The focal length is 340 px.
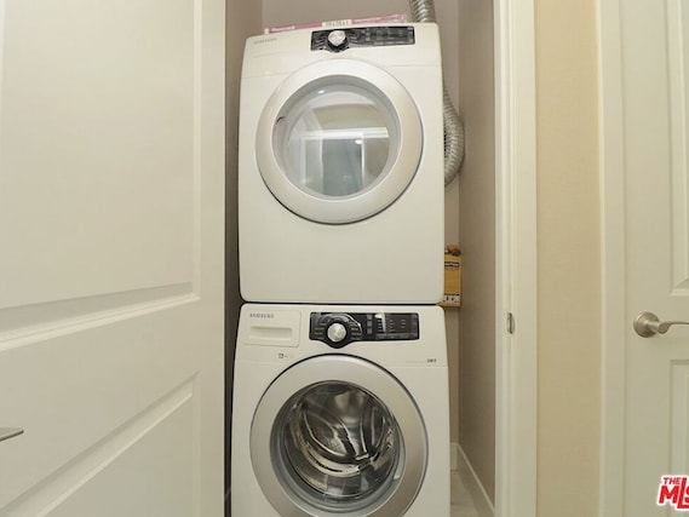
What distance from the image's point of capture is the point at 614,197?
34.9 inches

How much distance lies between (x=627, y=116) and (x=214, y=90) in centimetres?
104

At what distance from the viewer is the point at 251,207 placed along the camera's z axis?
103 centimetres

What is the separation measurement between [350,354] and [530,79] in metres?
0.87

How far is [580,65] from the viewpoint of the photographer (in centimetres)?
90

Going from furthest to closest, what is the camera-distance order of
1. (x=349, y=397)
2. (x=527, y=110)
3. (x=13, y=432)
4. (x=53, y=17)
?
(x=349, y=397) → (x=527, y=110) → (x=53, y=17) → (x=13, y=432)

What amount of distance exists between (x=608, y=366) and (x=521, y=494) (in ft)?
1.29

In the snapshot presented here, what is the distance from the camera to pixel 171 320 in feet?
2.12

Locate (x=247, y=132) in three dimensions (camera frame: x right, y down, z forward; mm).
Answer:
(-305, -393, 1035)

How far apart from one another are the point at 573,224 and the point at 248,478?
3.67ft

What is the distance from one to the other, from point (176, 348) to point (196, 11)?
747 mm

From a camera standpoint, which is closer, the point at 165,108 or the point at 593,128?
the point at 165,108

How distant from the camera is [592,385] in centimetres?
90

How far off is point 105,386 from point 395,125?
94cm

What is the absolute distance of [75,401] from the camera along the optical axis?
1.43 feet

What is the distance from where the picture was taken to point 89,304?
47 cm

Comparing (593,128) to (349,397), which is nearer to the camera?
(593,128)

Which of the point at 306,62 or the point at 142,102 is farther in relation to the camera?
the point at 306,62

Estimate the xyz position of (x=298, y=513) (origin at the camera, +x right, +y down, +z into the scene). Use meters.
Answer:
(-0.13, 0.70, 0.92)

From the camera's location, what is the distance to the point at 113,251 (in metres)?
0.51

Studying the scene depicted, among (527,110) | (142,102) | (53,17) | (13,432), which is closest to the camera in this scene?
(13,432)

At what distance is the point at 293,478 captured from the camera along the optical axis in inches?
38.4

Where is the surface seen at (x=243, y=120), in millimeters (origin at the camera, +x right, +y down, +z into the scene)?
(-319, -434, 1041)
